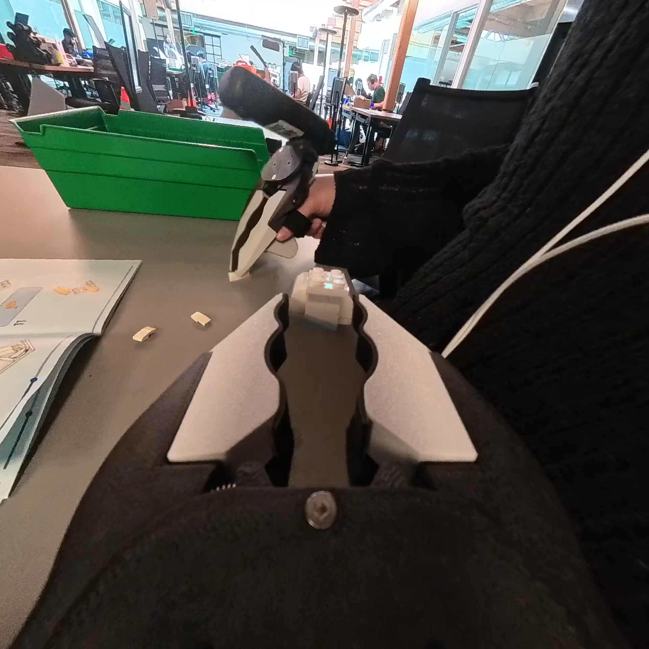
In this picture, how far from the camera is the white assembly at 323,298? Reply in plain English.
Looks like 12.4 cm.
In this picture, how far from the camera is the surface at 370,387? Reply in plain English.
Looks like 8.1 cm.
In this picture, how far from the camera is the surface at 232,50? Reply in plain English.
Looks like 483.3 cm.
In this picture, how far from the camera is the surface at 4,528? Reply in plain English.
Looks like 13.1 cm.
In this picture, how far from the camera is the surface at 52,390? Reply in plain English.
Looks like 17.2 cm.
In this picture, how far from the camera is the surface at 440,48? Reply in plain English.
Looks like 486.6 cm.
